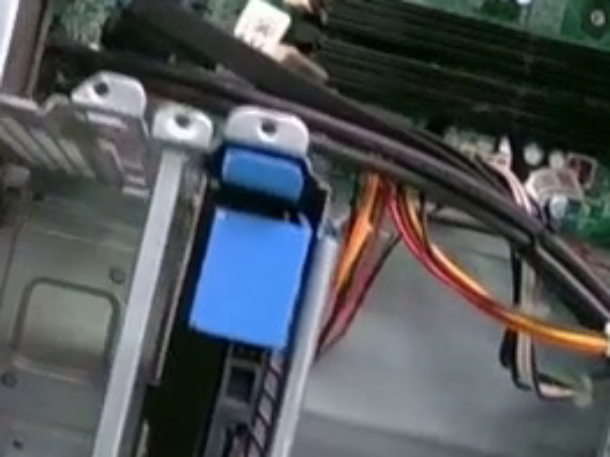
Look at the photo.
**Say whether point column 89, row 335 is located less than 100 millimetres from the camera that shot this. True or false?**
False.

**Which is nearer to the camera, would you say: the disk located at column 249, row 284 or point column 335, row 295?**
disk located at column 249, row 284

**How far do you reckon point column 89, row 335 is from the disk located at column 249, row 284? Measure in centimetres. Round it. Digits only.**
16

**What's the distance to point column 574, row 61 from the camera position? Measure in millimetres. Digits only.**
353

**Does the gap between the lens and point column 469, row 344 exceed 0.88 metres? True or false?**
False.

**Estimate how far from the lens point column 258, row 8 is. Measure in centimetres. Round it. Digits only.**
27

